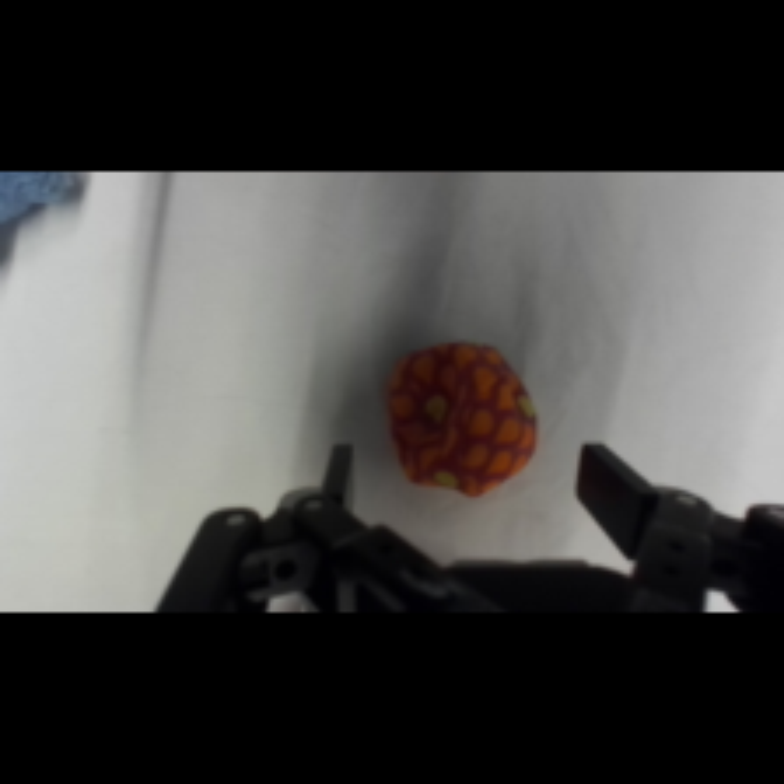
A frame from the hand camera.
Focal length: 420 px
What's the depth of the red ball at (460, 418) in this frame? Round it. Use a full sentence.
The depth at the red ball at (460, 418) is 16 cm.

Measured side to side, is the red ball at (460, 418) larger than 3 cm? Return a boolean.
true

